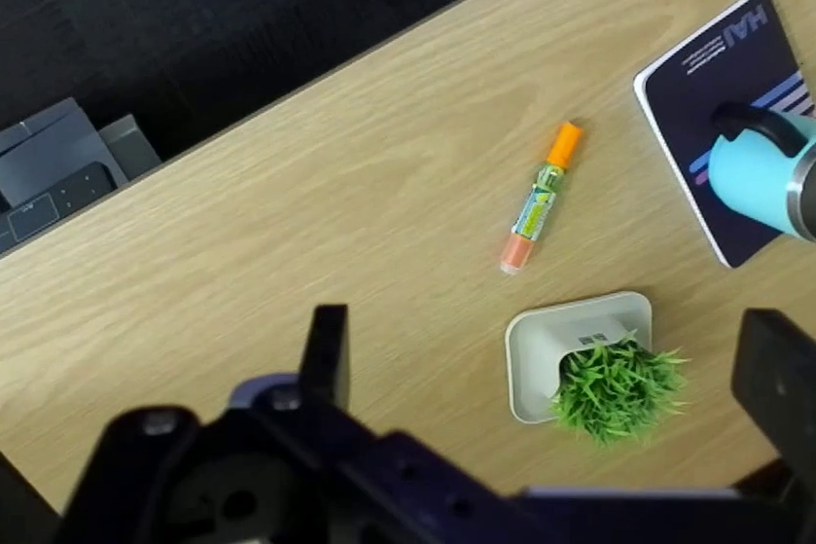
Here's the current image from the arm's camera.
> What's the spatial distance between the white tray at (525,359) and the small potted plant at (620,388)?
Best guess: 95 mm.
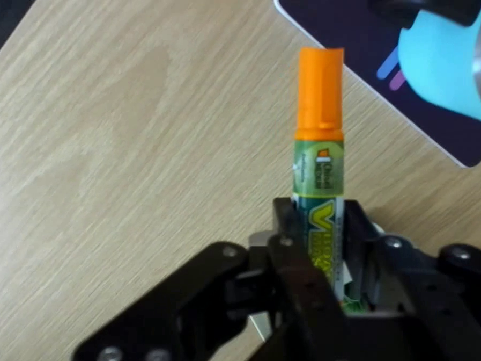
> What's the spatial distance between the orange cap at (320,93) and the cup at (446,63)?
Best guess: 117 mm.
